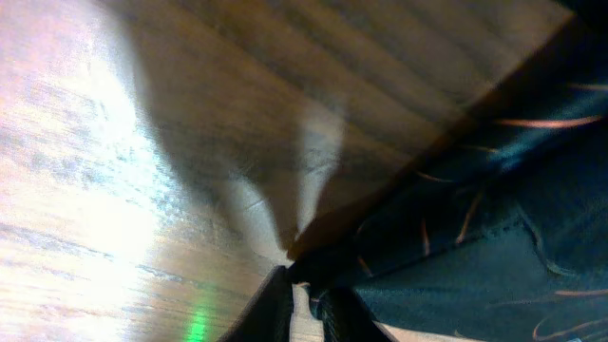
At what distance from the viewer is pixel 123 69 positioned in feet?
0.20

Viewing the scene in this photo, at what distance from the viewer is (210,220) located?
0.09 meters

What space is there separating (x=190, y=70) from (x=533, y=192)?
0.300 feet

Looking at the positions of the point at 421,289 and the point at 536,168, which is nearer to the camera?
the point at 536,168

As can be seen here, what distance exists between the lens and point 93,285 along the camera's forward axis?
0.10 metres

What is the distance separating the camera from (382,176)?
8.5 cm

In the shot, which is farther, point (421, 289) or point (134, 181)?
point (421, 289)

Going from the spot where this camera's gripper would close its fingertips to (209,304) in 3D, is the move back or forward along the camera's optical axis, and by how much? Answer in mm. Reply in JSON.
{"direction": "forward", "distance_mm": 23}

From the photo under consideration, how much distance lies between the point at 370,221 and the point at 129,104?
69 mm

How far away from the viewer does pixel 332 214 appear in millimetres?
92

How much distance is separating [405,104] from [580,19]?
0.04m

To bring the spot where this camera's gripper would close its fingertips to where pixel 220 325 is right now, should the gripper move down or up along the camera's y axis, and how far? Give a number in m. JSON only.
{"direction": "down", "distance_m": 0.031}

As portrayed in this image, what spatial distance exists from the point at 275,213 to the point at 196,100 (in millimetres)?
39

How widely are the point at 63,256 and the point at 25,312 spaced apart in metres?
0.04

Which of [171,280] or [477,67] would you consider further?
[171,280]

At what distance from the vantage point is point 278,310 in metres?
0.07

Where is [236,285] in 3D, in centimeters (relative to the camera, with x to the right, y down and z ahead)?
(-2.5, 4.1, 11.1)

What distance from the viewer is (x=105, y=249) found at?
9.3 centimetres

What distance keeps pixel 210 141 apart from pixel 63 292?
0.08 meters

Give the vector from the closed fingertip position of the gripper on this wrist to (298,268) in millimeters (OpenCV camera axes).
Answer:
(-1, -1, 8)

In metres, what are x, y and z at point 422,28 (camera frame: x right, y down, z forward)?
(0.023, -0.028, 0.061)

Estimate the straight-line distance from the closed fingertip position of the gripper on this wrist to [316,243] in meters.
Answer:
0.01

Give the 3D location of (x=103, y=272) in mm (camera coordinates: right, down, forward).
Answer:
(-66, 33, 100)

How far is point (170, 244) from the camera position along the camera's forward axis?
94mm

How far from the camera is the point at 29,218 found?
0.271ft
